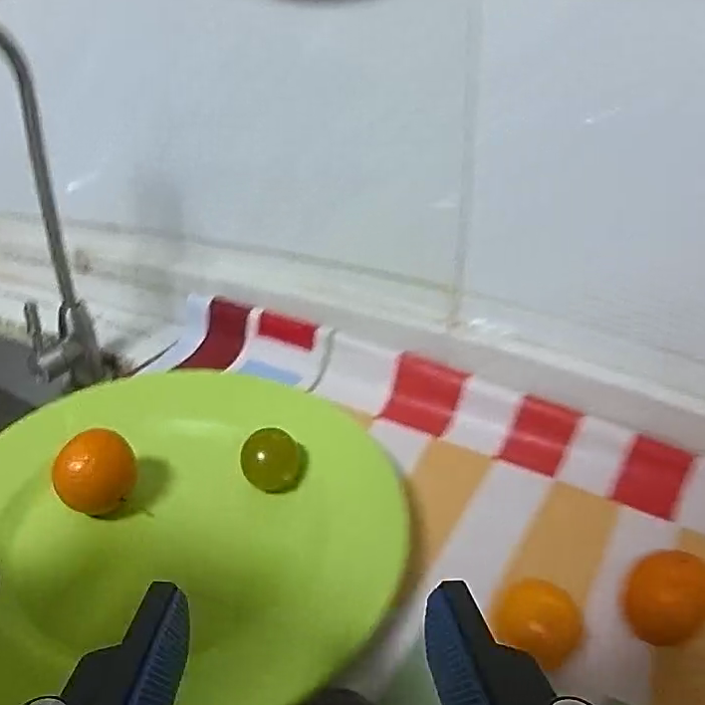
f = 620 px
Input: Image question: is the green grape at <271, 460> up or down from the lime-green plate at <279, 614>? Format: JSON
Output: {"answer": "up"}
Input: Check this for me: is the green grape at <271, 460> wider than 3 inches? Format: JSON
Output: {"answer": false}
